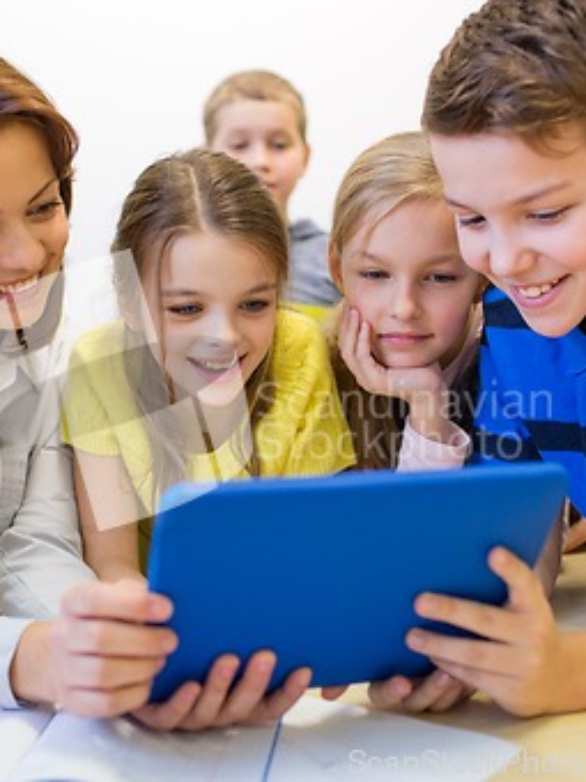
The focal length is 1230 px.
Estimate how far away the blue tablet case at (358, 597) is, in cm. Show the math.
Edges: (149, 573), (546, 547)
Physical size: about 23.1 cm
Apparent size = sqrt((546 - 149)^2 + (573 - 547)^2) = 398 px
Depth = focal length * physical size / apparent size = 1230 * 23.1 / 398 = 71.4 cm
